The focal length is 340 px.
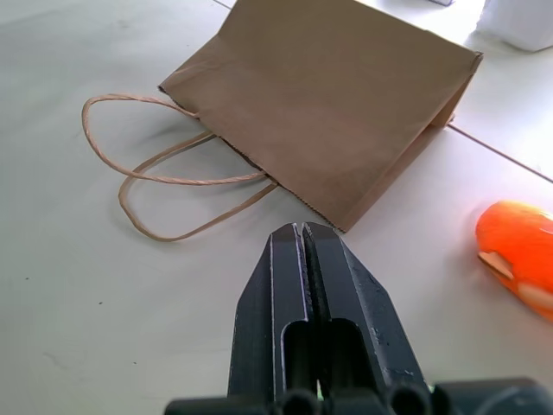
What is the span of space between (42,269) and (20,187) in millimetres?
73

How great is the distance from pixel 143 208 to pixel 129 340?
86mm

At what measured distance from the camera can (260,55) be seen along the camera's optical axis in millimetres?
280

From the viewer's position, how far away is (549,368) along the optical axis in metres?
0.185

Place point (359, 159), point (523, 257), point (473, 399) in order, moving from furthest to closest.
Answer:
point (359, 159) → point (523, 257) → point (473, 399)

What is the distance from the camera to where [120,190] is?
0.785 ft

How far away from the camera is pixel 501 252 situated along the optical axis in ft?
0.634

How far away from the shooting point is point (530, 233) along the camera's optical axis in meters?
0.184

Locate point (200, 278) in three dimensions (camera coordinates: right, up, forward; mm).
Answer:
(-44, -43, 206)

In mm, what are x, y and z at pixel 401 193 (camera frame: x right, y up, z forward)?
(96, 11, 251)

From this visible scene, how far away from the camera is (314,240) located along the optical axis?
0.261 ft

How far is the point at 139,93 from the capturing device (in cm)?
30.3

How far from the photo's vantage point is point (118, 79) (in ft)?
1.029

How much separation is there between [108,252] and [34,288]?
0.149ft

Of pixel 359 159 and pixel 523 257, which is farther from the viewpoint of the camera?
pixel 359 159

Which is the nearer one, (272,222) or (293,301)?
(293,301)

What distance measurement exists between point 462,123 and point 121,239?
0.968 ft

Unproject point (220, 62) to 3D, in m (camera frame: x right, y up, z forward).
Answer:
(-0.044, 0.123, 0.288)

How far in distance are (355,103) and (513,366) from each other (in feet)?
0.614

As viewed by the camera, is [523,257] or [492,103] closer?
[523,257]

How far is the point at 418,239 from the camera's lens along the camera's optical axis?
22.9cm

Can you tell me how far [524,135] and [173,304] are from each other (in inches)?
12.44

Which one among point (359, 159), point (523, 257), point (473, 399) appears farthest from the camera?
point (359, 159)
